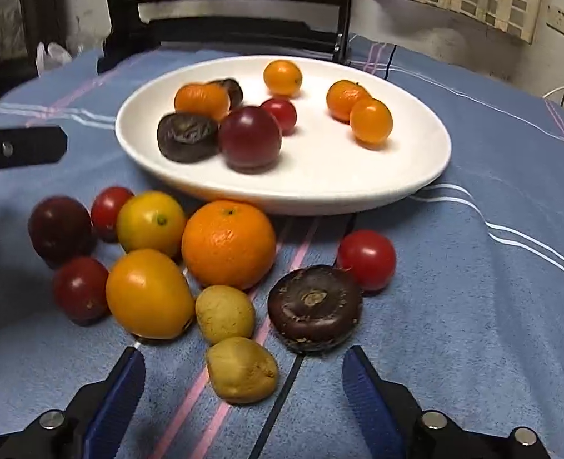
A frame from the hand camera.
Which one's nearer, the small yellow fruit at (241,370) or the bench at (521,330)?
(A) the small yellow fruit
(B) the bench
(A)
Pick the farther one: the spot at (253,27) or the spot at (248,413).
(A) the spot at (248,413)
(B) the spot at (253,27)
(B)
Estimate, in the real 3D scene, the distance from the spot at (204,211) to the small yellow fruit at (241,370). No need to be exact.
3in
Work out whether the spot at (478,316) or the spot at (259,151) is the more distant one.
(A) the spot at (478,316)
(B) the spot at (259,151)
(B)
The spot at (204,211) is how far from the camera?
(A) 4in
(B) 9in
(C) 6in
(C)
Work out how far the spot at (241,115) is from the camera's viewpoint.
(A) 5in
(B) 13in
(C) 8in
(C)
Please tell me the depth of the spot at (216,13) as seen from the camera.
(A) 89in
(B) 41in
(B)
